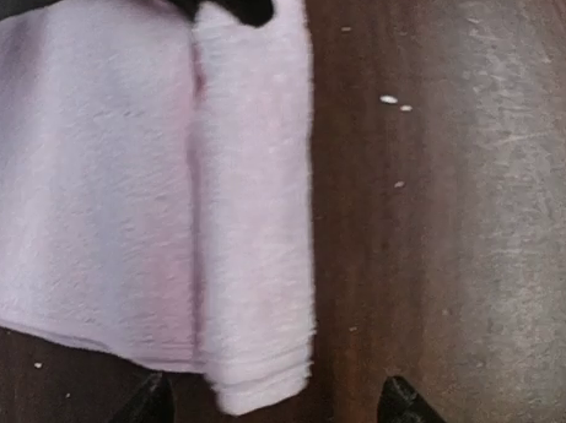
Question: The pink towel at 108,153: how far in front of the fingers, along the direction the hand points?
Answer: 9.0 cm

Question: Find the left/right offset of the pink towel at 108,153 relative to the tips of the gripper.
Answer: Left by 7.0 cm

